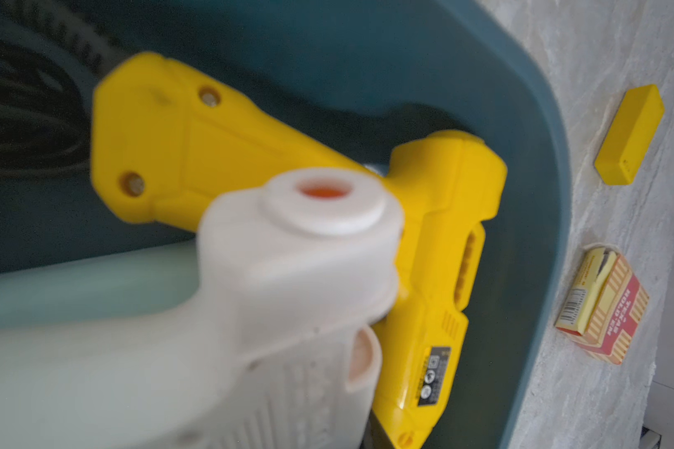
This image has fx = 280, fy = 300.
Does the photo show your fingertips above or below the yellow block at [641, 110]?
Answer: Below.
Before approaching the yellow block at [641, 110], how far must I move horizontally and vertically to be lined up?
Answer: Right by 22.8 centimeters, up by 8.8 centimeters.
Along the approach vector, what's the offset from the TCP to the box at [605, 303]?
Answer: 12.1 centimeters.
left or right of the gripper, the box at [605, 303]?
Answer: Right.
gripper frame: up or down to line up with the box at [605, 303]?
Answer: Down.
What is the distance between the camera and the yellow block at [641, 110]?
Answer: 19.2 centimeters.
